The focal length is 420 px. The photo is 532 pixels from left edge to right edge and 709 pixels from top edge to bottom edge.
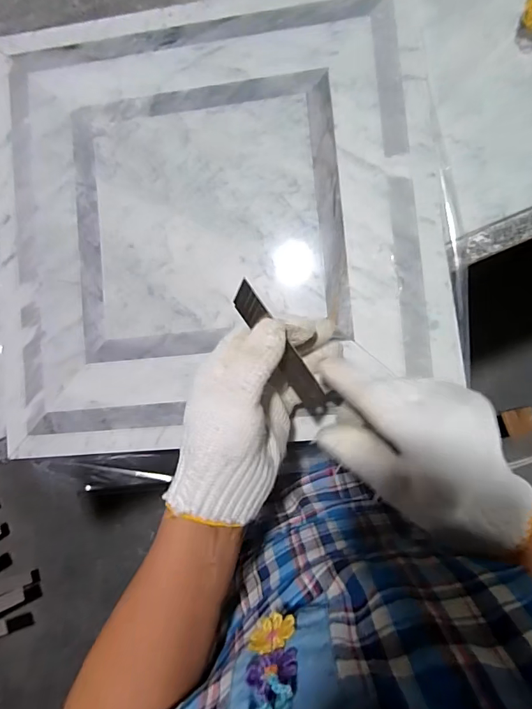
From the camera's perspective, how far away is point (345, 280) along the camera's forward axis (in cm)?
35.1

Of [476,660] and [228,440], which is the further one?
[228,440]

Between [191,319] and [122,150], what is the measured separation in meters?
0.17

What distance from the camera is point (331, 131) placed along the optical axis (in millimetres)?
354

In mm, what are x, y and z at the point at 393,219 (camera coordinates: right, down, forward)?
(108, -115, 346)

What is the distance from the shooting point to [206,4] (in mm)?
374

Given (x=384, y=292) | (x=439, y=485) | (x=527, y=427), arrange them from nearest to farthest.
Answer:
1. (x=439, y=485)
2. (x=384, y=292)
3. (x=527, y=427)

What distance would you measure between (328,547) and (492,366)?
1.12m

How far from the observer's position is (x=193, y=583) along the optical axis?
0.27 meters

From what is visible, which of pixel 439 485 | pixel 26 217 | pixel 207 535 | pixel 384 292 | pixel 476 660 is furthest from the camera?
pixel 26 217

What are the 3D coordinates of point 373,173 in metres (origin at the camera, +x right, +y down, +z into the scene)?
(0.092, -0.155, 0.349)

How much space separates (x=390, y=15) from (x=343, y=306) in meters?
0.26

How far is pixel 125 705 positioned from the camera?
0.859ft

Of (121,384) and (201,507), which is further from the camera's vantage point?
(121,384)

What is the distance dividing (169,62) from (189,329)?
0.25 m

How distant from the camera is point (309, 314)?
351 millimetres

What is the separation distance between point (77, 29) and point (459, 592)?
541mm

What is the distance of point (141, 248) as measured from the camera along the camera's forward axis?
373 millimetres

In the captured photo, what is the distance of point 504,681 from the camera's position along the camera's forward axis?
0.17m

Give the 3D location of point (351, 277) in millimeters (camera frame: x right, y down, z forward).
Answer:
(73, -66, 350)

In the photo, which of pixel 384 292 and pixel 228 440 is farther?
pixel 384 292

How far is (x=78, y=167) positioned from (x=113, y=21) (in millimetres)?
143

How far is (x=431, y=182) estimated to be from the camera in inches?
13.50
